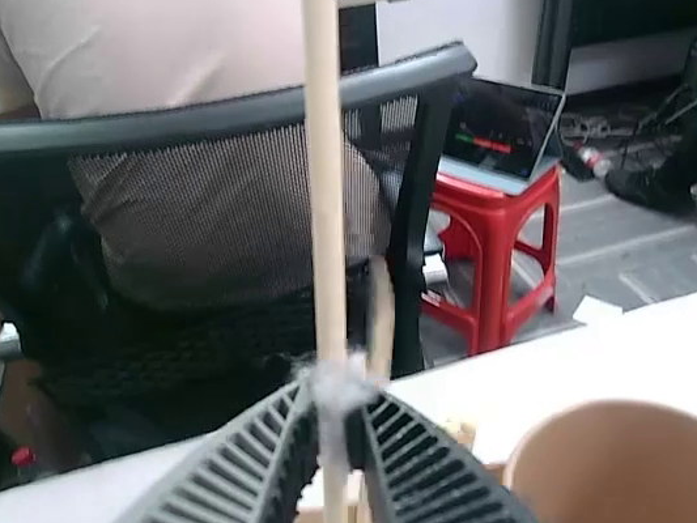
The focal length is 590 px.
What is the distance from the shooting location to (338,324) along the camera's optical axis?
0.125 meters

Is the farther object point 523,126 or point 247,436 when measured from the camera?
point 523,126

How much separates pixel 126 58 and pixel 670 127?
194.3cm

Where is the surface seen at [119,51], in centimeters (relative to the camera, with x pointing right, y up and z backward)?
(-17.9, 16.4, -46.7)

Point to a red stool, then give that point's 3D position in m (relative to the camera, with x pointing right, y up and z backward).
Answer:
(496, 225), at (0.279, 0.068, -1.131)

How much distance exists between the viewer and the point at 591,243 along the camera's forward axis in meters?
1.559

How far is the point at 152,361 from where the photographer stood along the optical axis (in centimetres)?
62.1

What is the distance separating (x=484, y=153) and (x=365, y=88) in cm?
81.9

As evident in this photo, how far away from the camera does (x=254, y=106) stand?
44.2 cm

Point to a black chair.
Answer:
[260,132]

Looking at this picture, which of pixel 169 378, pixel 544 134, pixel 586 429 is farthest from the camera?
pixel 544 134

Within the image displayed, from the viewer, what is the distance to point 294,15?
0.511 metres

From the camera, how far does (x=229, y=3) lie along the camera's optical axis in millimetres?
482

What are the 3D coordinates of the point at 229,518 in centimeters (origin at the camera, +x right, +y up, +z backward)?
(-1.7, -3.7, -8.5)

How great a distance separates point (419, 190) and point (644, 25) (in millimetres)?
1807

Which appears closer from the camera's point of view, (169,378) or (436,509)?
(436,509)

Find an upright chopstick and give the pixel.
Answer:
[324, 158]

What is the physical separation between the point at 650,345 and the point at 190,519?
0.472 m

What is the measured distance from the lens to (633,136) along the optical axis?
195.9cm

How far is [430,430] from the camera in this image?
104 millimetres
